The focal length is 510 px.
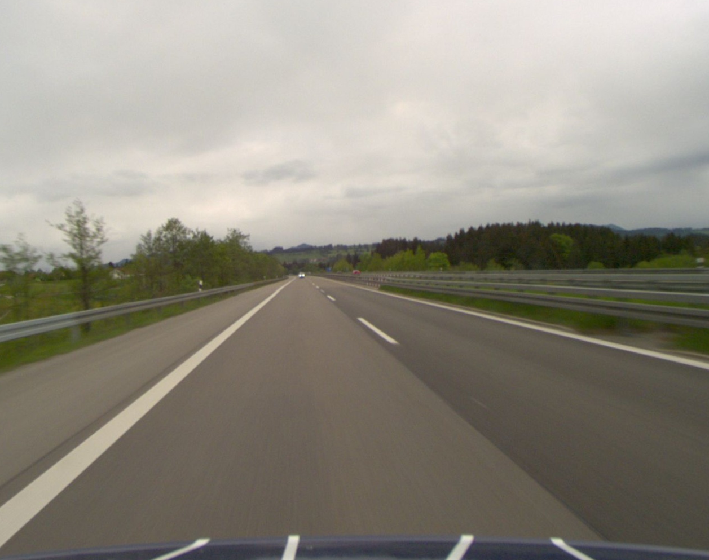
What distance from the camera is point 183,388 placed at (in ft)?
24.3

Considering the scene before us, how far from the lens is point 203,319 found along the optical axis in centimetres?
1902

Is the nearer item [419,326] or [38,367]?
[38,367]

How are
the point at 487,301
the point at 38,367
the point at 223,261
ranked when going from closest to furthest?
1. the point at 38,367
2. the point at 487,301
3. the point at 223,261

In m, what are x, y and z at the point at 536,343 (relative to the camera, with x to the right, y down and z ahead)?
(3.90, 1.40, 11.85)

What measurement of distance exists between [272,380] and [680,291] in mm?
11229

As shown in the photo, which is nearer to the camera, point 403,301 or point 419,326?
point 419,326

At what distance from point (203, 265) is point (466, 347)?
5665 cm

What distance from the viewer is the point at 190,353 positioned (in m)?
10.7

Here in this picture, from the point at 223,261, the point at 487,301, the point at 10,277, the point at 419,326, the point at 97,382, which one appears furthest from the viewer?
the point at 223,261

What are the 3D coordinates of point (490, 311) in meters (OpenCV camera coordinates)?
(4.43, 1.08, 18.02)

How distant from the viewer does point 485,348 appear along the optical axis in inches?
439

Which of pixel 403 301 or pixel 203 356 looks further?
pixel 403 301

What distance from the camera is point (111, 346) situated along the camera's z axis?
1214 cm

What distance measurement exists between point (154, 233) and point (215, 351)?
35.2 meters

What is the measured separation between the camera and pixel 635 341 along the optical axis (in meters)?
11.9

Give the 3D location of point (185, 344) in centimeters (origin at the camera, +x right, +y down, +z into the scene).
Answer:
(-416, 159, 1208)

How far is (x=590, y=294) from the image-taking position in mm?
15677

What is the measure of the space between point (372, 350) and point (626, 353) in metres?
4.77

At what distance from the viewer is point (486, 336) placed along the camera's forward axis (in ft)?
42.7

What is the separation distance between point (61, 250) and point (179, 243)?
38311 millimetres

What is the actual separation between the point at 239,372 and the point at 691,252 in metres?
42.1

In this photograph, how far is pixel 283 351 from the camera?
10.9 m
